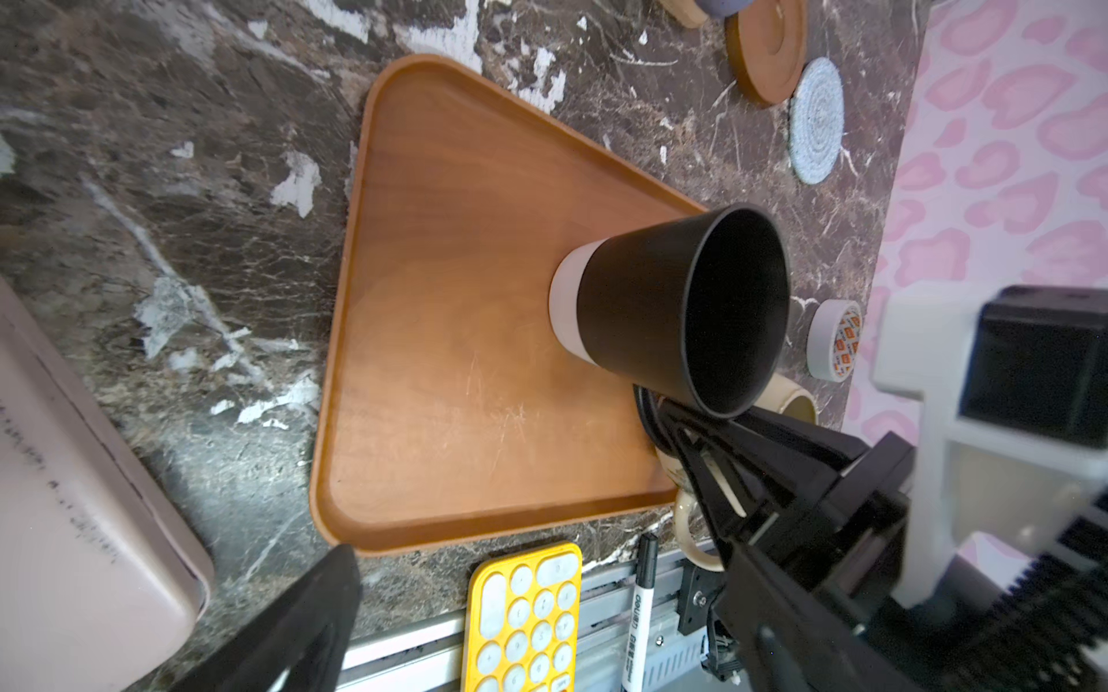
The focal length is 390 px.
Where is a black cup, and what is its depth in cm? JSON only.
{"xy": [677, 312], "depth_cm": 14.9}
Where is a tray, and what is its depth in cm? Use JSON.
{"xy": [420, 270], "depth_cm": 19.2}
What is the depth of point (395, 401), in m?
0.19
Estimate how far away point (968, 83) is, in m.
0.55
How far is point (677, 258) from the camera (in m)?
0.15
